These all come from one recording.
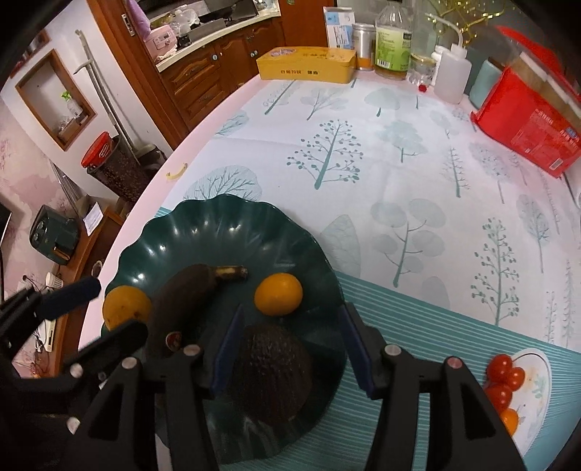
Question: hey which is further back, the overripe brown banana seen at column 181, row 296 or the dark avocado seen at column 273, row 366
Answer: The farther one is the overripe brown banana.

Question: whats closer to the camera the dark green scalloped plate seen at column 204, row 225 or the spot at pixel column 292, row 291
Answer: The spot at pixel column 292, row 291 is nearer.

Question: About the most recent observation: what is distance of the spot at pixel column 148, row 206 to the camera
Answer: The camera is 24.8 cm from the spot at pixel column 148, row 206.

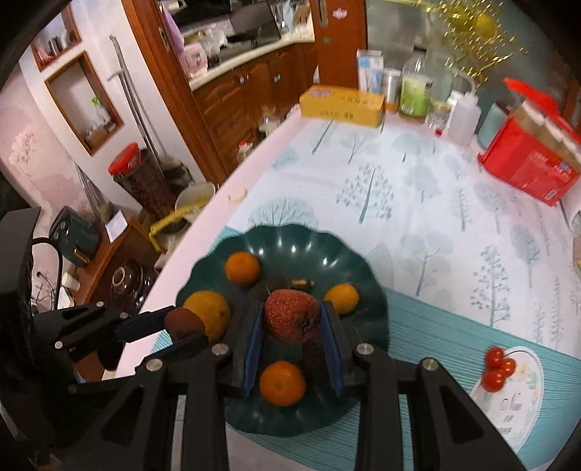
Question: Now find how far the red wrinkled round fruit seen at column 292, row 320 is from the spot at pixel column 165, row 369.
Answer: They're about 6.4 cm apart.

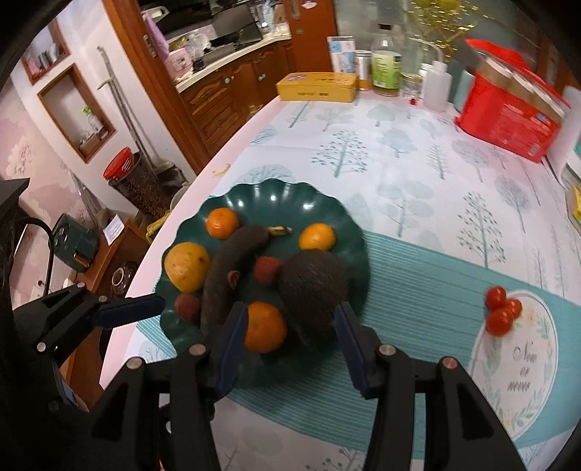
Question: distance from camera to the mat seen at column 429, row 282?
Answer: About 20.3 cm from the camera.

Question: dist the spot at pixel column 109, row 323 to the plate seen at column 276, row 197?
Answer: Estimated: 22.7 cm.

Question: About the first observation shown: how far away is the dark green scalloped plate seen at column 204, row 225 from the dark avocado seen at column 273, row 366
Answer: That's roughly 14.6 cm.

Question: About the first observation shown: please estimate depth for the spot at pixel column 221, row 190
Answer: Somewhere near 23.6 cm.

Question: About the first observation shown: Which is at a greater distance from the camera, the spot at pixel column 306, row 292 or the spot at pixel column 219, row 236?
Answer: My answer is the spot at pixel column 219, row 236.

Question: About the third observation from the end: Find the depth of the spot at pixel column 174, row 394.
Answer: The spot at pixel column 174, row 394 sits about 5.2 cm away.

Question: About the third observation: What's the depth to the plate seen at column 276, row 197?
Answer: Roughly 27.1 cm.

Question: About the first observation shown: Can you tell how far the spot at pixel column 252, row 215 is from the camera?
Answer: Roughly 19.0 cm.

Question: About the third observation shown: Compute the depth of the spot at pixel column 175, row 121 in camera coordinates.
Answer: 85.0 cm or so.

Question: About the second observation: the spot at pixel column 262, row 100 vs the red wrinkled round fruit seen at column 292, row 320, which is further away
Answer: The spot at pixel column 262, row 100 is deeper.

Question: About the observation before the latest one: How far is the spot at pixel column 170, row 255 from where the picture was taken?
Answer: Maybe 121.7 cm.

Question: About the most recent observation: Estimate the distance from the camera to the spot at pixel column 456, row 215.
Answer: Roughly 23.3 cm from the viewpoint.

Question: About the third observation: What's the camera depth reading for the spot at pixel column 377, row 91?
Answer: Close to 41.1 cm.

